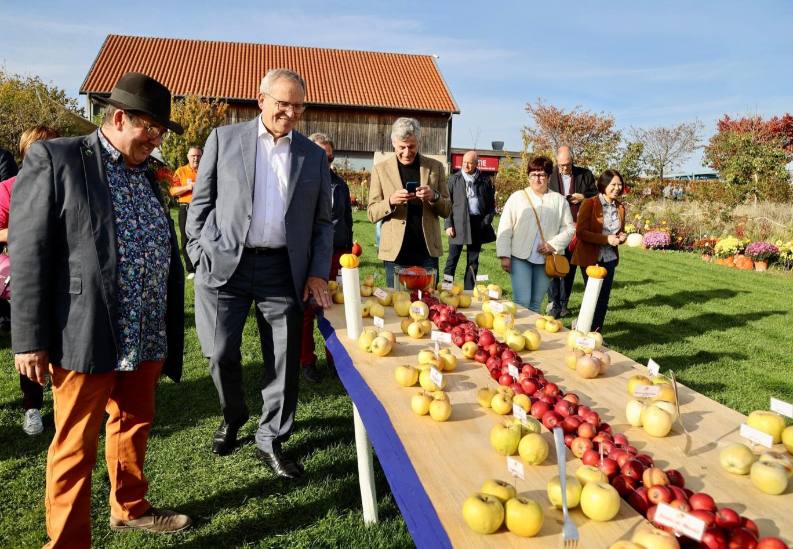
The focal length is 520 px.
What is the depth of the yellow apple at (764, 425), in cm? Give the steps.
Edge pixels: (747, 417), (781, 441)
Actual size ≈ 12.9 cm
Apparent size = √((781 - 747)² + (441 - 417)²) = 42 px
Distance from the camera = focal length · actual size / apparent size = 520 · 12.9 / 42 = 159.7 cm
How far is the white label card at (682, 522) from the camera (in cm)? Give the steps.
Edge pixels: (654, 511), (704, 532)
Actual size ≈ 11.2 cm
Apparent size = √((704 - 654)² + (532 - 511)²) = 54 px
Distance from the camera = focal length · actual size / apparent size = 520 · 11.2 / 54 = 107.9 cm
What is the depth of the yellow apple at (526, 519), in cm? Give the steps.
Edge pixels: (524, 497), (524, 537)
Actual size ≈ 9.1 cm
Apparent size = 537 - 497 = 40 px
Distance from the camera = focal length · actual size / apparent size = 520 · 9.1 / 40 = 118.3 cm
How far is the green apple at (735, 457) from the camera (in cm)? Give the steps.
Edge pixels: (719, 458), (755, 458)
Actual size ≈ 10.0 cm
Apparent size = 755 - 719 = 36 px
Distance from the camera = focal length · actual size / apparent size = 520 · 10.0 / 36 = 144.4 cm
